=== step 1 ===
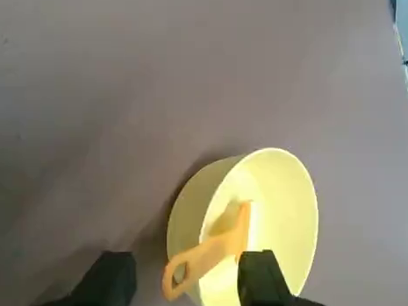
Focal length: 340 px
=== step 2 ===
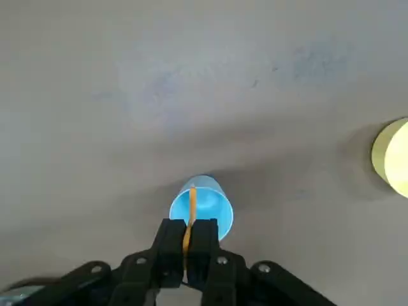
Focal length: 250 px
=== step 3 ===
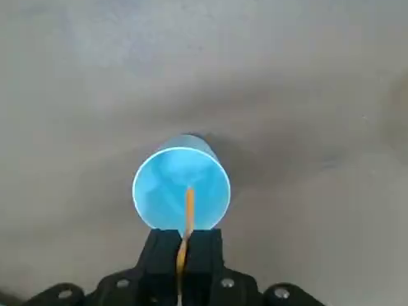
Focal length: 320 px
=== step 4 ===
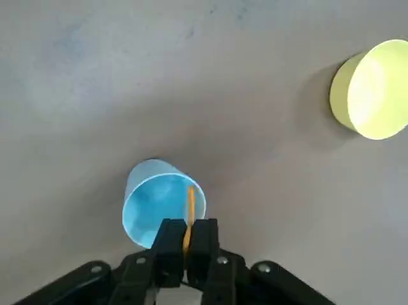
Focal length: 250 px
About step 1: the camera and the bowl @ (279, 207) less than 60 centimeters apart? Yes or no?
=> yes
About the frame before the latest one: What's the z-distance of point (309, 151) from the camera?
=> Point (309, 151) lies at roughly 32.5 centimeters from the camera.
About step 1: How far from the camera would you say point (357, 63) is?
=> Along the camera's viewing axis, point (357, 63) is 37.5 centimeters out.
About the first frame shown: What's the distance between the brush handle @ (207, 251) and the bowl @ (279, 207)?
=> Measured point to point, the brush handle @ (207, 251) and the bowl @ (279, 207) are 10.1 centimeters apart.
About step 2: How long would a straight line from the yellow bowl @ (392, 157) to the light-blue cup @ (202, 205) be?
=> Going straight from the yellow bowl @ (392, 157) to the light-blue cup @ (202, 205) covers 26.8 centimeters.
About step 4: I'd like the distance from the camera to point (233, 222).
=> Looking through the camera, point (233, 222) is about 34.4 centimeters away.
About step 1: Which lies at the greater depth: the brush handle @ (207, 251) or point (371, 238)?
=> Between the brush handle @ (207, 251) and point (371, 238), the object deeper in the scene is point (371, 238).
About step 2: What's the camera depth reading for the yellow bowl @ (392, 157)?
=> The yellow bowl @ (392, 157) has a depth from the camera of 32.7 centimeters.
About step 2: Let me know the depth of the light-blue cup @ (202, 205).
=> From the lens, the light-blue cup @ (202, 205) is about 36.6 centimeters away.
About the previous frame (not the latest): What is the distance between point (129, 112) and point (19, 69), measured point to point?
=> The direct distance between point (129, 112) and point (19, 69) works out to 10.8 centimeters.
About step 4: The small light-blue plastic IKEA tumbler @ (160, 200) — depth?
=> The small light-blue plastic IKEA tumbler @ (160, 200) sits 29.0 centimeters from the camera.
